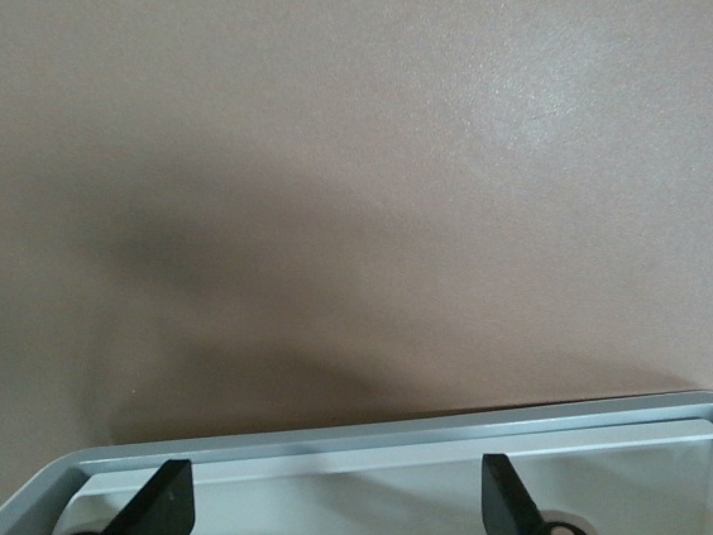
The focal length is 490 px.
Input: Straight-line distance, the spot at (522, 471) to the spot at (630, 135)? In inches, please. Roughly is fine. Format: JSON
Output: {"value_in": 5}
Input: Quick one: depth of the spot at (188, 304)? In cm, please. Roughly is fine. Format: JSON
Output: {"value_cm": 19}
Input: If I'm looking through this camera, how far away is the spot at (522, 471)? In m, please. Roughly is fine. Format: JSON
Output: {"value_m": 0.17}
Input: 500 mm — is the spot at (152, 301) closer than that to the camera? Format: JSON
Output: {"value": true}
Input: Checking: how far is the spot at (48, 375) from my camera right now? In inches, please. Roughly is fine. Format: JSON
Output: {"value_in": 8}
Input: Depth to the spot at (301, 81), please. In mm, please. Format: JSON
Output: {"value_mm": 173}
